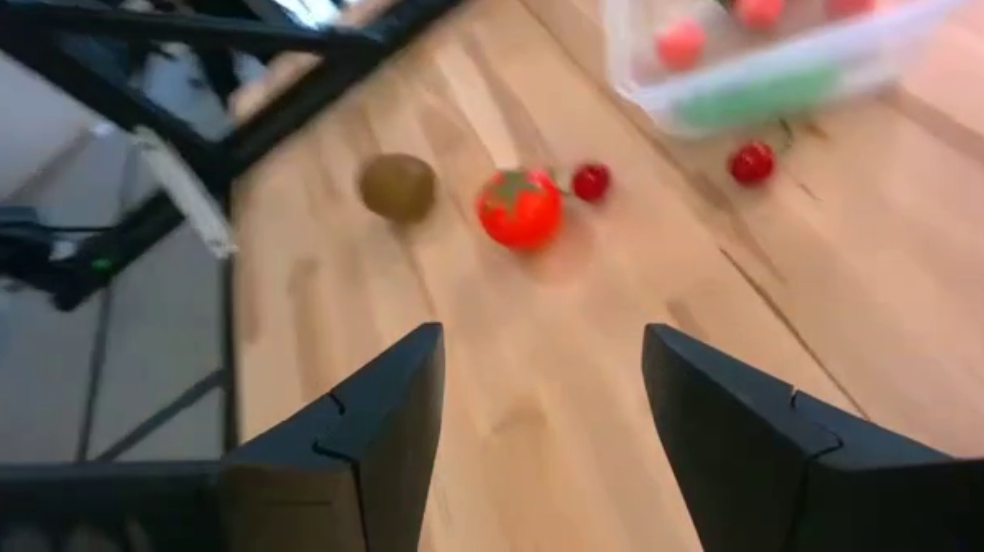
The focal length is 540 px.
[request] If the red cherry at pixel x=751, y=165 were slid right in the camera's view with the gripper held still, would the two get closer?
[reply] No.
[request] If you packed items into a bag while scanning the picture left to right, would the brown kiwi go in after the red cherry at pixel x=751, y=165?
[reply] No.
